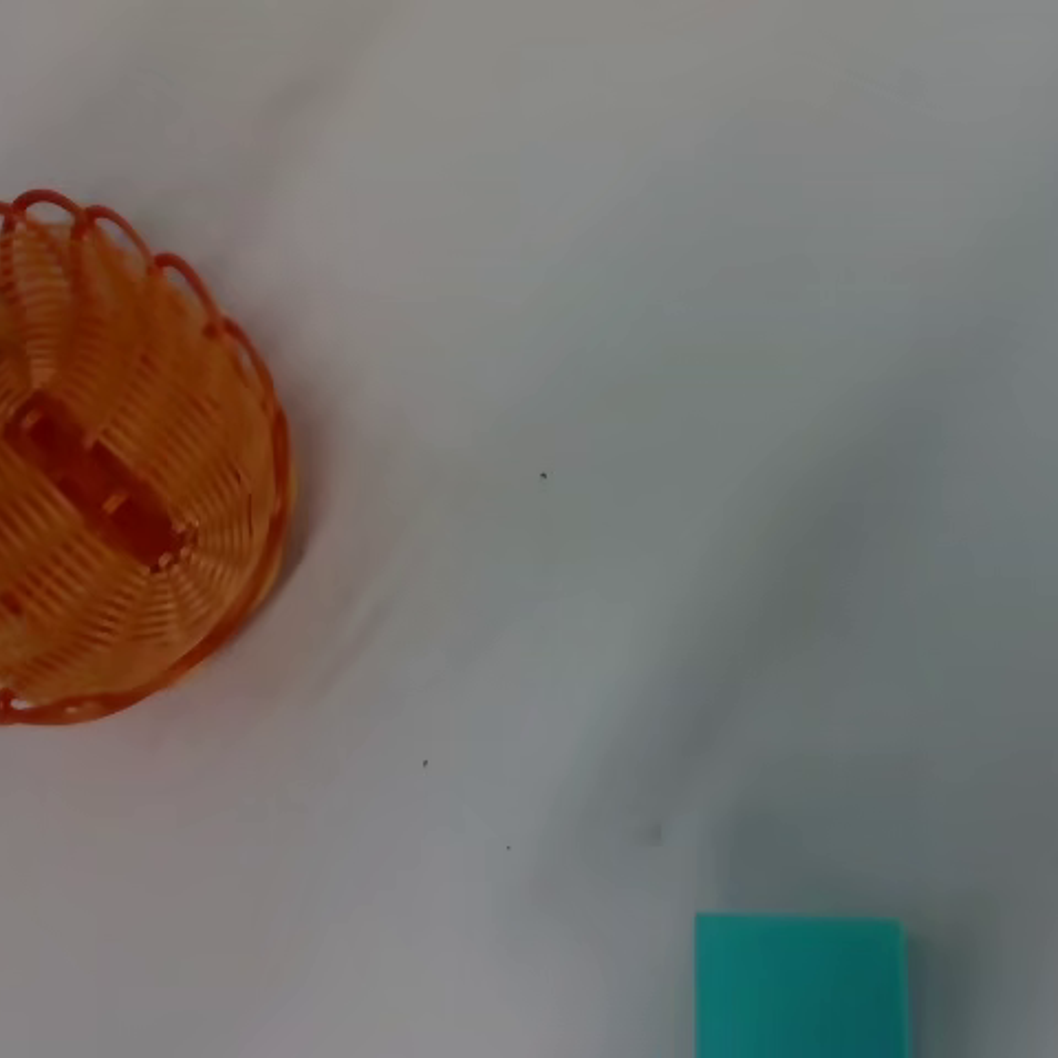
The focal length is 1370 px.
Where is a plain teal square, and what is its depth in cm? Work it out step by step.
Pixel: (787, 986)
Edge pixels: (697, 986), (904, 986)
Size in pixels = 904 - 697 = 207 px
Real size ≈ 4.2 cm
Distance from the camera = focal length * real size / size in pixels = 1370 * 4.2 / 207 = 27.8 cm
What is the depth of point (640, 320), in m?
0.36
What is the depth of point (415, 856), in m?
0.35
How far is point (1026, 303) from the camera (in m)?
0.34
